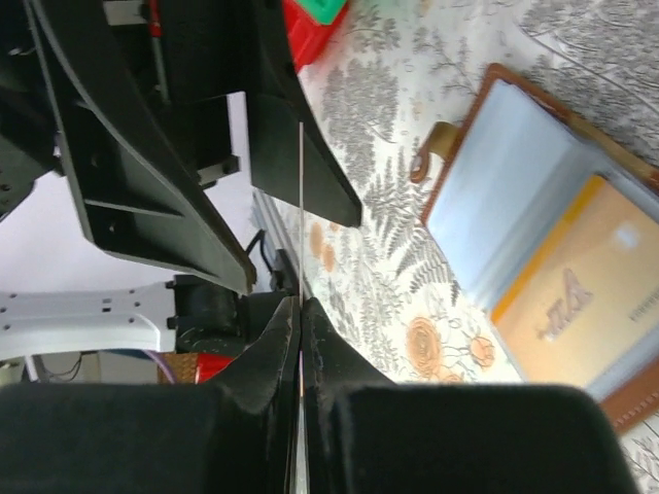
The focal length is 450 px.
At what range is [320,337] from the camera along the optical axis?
4.03 inches

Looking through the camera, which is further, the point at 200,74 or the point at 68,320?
the point at 68,320

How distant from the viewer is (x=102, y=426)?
0.099ft

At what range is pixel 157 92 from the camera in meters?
0.19

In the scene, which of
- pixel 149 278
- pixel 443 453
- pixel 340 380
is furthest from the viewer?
pixel 149 278

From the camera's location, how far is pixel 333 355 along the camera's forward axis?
91 millimetres

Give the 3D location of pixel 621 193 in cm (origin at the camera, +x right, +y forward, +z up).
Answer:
(10.4, 16.3, 1.9)

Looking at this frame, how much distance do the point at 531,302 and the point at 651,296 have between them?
1.99 inches

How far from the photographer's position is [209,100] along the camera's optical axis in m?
0.21

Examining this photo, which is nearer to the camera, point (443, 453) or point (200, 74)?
point (443, 453)

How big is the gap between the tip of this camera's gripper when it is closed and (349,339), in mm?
268

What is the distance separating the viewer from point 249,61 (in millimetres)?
209

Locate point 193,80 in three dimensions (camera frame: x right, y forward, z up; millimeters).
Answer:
(-62, 198, 75)

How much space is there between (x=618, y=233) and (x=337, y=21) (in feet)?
1.09

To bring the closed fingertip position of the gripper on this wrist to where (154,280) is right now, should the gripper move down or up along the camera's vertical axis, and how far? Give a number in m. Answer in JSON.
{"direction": "down", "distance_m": 0.041}

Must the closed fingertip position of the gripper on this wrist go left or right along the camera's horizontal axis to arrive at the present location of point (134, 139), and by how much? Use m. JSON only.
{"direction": "left", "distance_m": 0.056}

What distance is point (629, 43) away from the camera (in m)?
0.17

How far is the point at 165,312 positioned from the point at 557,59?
0.40 meters

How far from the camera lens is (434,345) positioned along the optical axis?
0.29m

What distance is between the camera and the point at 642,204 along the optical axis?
157 millimetres

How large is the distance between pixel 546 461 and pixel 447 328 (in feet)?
0.84

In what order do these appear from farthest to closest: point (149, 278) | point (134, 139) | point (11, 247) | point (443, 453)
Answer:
point (149, 278), point (11, 247), point (134, 139), point (443, 453)

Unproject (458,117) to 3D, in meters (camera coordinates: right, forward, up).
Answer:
(0.074, 0.263, 0.075)

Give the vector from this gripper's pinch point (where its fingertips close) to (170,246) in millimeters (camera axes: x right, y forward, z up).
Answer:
(-55, 28, 20)

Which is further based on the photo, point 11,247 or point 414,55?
point 11,247

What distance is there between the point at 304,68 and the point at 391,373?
35.8 cm

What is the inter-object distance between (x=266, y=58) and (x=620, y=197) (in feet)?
0.51
